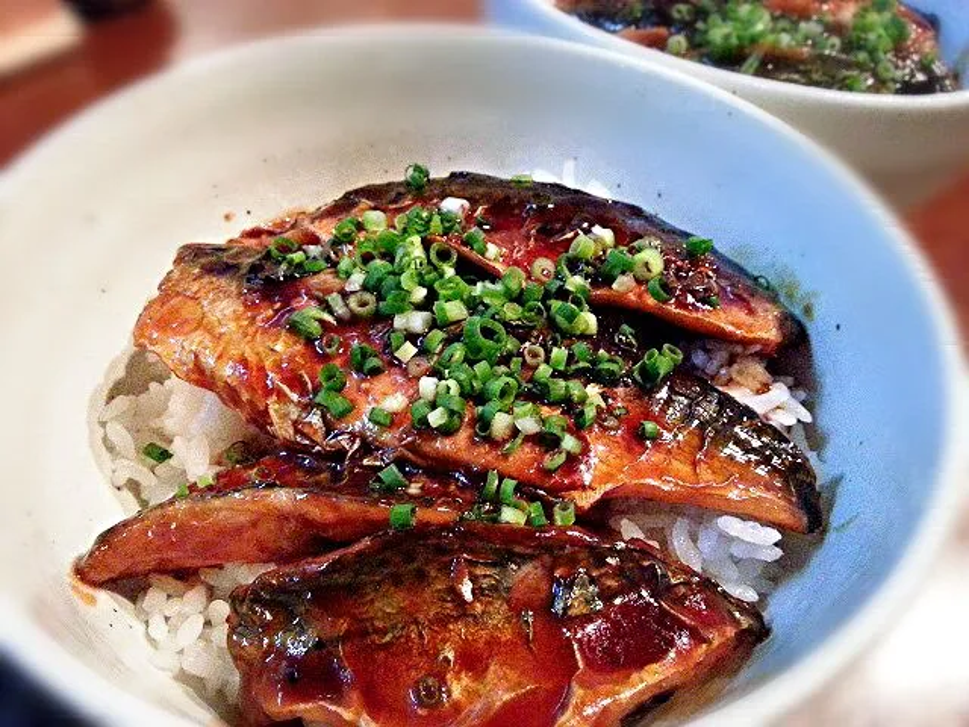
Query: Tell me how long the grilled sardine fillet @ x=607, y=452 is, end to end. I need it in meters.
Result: 0.105 m.
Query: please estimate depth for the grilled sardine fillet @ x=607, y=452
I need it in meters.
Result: 0.195 m.
